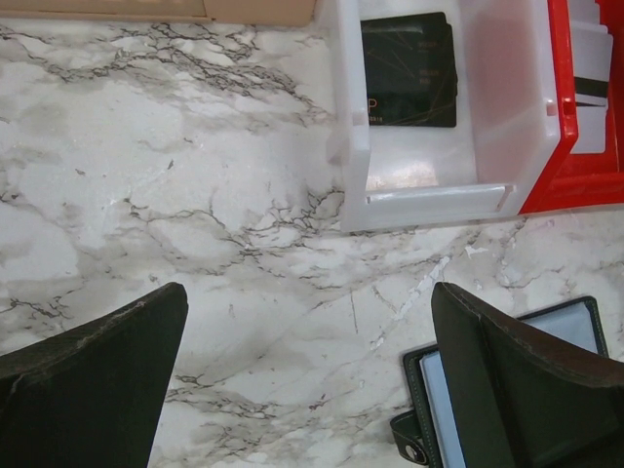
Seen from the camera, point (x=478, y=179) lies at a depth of 0.301 meters.
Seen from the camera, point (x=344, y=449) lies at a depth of 0.290 meters.
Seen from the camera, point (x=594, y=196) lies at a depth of 0.275 meters.
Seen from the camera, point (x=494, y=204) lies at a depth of 0.267 meters.
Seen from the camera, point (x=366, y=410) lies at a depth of 0.292 meters.
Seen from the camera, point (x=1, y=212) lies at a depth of 0.268 meters.
